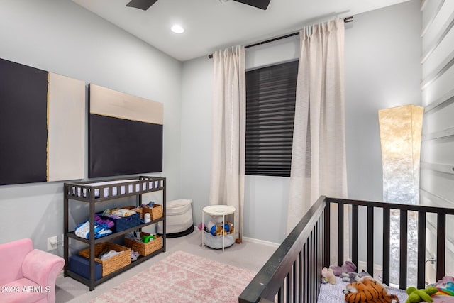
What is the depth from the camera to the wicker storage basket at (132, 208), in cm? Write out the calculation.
Edges: (121, 207), (141, 218)
Real size parallel to the image plane ≈ 25.0 cm
Size in pixels = √((141 − 121)² + (218 − 207)²) = 23 px
Focal length ≈ 220 px
Distance from the camera = focal length × real size / size in pixels = 220 × 25.0 / 23 = 239.1 cm
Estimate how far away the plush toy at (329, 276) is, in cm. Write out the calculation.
Edges: (328, 268), (328, 283)
Real size parallel to the image plane ≈ 10.4 cm
Size in pixels = 283 − 268 = 15 px
Distance from the camera = focal length × real size / size in pixels = 220 × 10.4 / 15 = 152.5 cm
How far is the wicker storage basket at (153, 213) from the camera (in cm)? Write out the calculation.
Edges: (142, 212), (163, 212)
Real size parallel to the image plane ≈ 23.6 cm
Size in pixels = 163 − 142 = 21 px
Distance from the camera = focal length × real size / size in pixels = 220 × 23.6 / 21 = 247.2 cm
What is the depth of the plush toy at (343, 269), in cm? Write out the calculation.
Edges: (333, 271), (356, 265)
Real size parallel to the image plane ≈ 17.4 cm
Size in pixels = √((356 − 333)² + (271 − 265)²) = 24 px
Distance from the camera = focal length × real size / size in pixels = 220 × 17.4 / 24 = 159.5 cm
